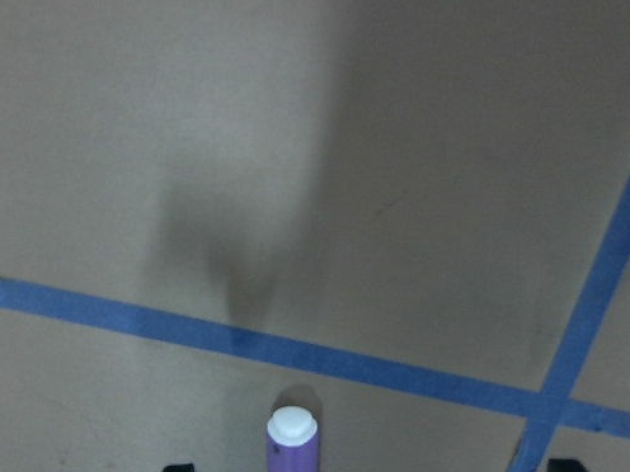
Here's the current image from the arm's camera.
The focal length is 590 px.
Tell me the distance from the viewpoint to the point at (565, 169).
6.4 inches

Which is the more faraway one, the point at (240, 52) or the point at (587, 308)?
The point at (587, 308)

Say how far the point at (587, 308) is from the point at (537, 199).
1.5 inches

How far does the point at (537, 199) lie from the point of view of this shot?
6.5 inches

